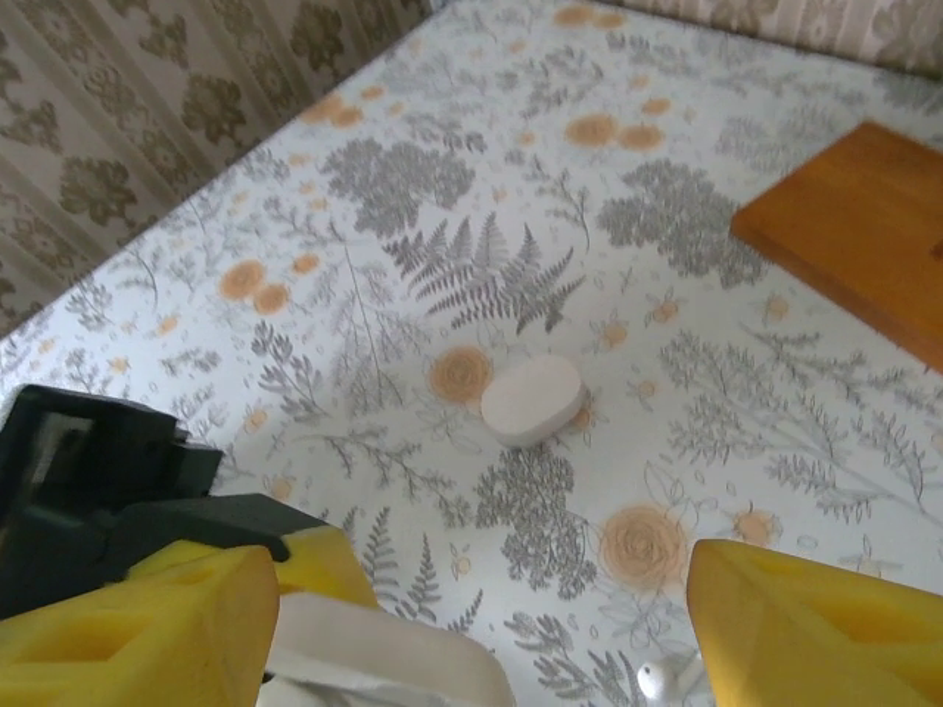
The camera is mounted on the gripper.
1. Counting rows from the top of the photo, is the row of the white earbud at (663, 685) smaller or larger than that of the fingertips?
larger
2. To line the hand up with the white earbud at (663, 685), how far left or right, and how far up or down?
7.9 centimeters to the right, 15.8 centimeters down
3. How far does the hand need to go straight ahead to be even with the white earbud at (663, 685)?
8.9 centimeters
